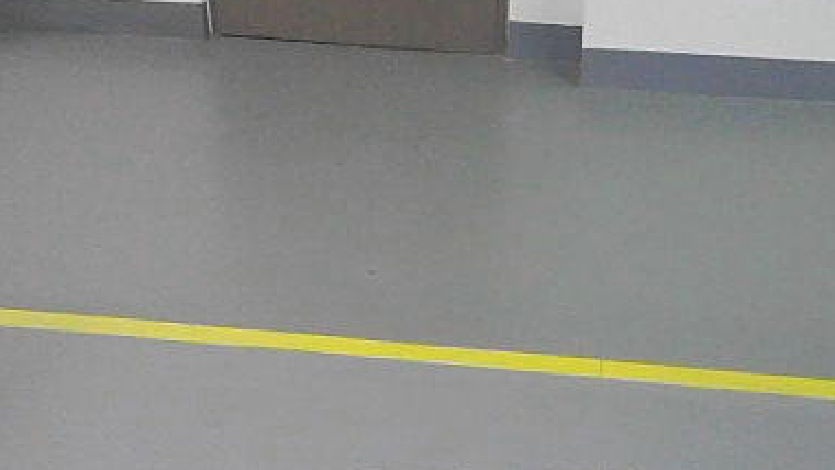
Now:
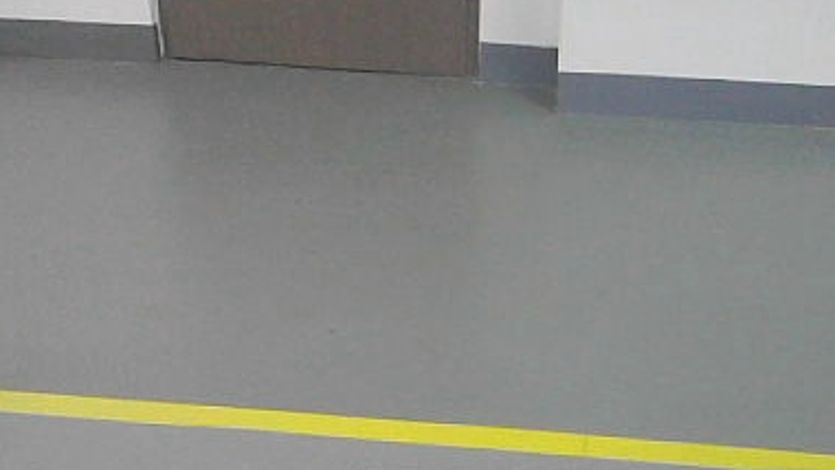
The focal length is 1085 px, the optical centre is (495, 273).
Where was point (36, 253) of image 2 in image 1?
[103, 203]
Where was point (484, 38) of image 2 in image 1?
[513, 17]
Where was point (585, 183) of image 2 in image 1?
[606, 149]
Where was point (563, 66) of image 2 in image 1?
[587, 44]
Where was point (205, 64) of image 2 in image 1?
[251, 41]
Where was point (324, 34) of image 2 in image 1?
[362, 13]
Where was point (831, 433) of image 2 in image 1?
[825, 363]
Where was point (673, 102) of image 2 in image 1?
[691, 77]
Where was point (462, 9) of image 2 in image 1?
out of view
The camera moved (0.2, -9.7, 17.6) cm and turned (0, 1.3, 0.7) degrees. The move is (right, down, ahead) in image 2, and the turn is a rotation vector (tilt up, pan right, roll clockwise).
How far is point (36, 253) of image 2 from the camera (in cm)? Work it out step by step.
Match in image 1: (103, 203)
Lens distortion: small
With the camera's turn undone = (103, 203) rotated by (0, -1.3, -0.7) degrees = (74, 207)
Parallax in y = 207 - 253 = -46 px
Pixels from centre = 207 - 273 = -66 px
Depth = (focal length * move down - pixels from centre * move ahead) / parallax = (1085 * (-9.7) - (-66) * 17.6) / (-46) = (-10524.5 - (-1161.6)) / (-46) = -9362.9 / (-46) = 203.5 cm
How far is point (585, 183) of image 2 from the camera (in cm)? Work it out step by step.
Match in image 1: (606, 149)
Lens distortion: small
With the camera's turn undone = (606, 149) rotated by (0, -1.3, -0.7) degrees = (580, 148)
Parallax in y = 148 - 183 = -35 px
Pixels from centre = 148 - 273 = -125 px
Depth = (focal length * move down - pixels from centre * move ahead) / parallax = (1085 * (-9.7) - (-125) * 17.6) / (-35) = (-10524.5 - (-2200)) / (-35) = -8324.5 / (-35) = 237.8 cm
